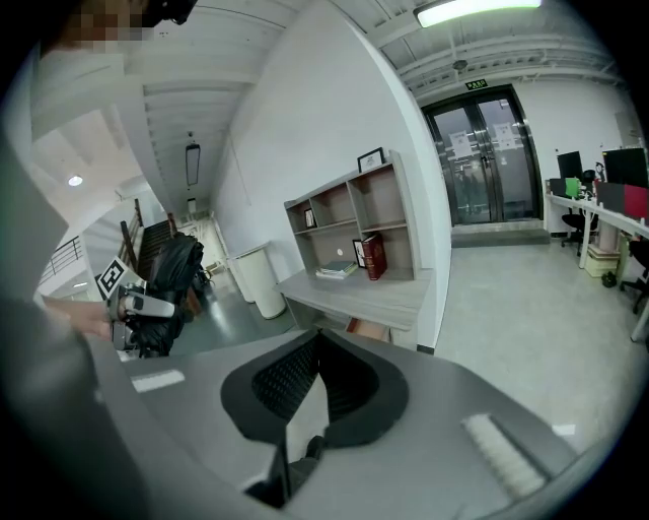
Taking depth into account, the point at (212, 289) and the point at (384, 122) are 402.4 centimeters apart.
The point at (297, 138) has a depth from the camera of 91.2 centimeters.
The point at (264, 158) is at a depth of 125.7 centimeters.
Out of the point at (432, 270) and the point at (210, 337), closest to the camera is the point at (432, 270).
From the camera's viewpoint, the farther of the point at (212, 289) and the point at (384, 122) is the point at (212, 289).
